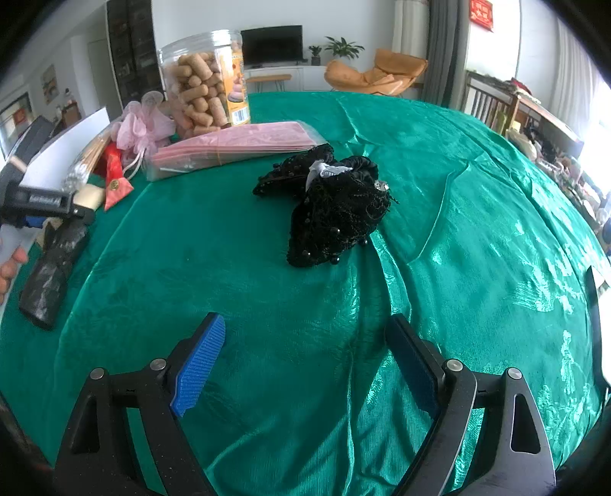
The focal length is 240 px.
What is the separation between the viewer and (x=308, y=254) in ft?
0.440

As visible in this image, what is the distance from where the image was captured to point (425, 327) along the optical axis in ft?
0.366

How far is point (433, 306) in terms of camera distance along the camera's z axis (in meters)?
0.119

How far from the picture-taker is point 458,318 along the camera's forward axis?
113 mm

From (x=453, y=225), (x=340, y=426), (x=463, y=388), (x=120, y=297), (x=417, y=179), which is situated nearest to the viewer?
(x=463, y=388)

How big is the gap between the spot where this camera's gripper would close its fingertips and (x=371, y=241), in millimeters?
67

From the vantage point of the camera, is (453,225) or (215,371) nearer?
(215,371)

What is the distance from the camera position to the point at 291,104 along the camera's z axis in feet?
1.271

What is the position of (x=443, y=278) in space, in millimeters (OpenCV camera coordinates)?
(91, 16, 131)

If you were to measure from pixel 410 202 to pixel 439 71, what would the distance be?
8.381 ft

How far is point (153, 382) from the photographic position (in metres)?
0.057

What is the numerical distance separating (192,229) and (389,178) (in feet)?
0.587

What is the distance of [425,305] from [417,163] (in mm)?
179

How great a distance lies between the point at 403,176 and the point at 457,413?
21.2 cm

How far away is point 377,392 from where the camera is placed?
0.300 feet

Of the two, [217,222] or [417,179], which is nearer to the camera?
[217,222]

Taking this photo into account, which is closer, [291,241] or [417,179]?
[291,241]

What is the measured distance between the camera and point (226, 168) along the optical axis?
22.5 centimetres

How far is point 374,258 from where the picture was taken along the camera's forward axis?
0.142 meters

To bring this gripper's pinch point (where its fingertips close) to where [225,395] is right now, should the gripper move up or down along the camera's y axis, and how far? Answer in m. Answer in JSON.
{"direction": "down", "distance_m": 0.030}

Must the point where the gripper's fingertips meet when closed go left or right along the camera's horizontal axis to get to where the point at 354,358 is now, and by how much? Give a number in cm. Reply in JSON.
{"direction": "right", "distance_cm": 2.4}

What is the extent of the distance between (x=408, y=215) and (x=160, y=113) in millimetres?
309

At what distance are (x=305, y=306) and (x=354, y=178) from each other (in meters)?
0.075

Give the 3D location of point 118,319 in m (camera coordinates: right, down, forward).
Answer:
(-0.119, 0.043, 0.115)

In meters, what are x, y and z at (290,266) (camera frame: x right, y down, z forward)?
(-0.007, 0.008, 0.142)

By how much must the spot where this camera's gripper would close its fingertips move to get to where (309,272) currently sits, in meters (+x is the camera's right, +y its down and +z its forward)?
(0.003, -0.025, 0.010)

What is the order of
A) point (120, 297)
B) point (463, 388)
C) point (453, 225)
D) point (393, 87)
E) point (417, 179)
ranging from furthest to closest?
point (393, 87) > point (417, 179) > point (453, 225) > point (120, 297) > point (463, 388)
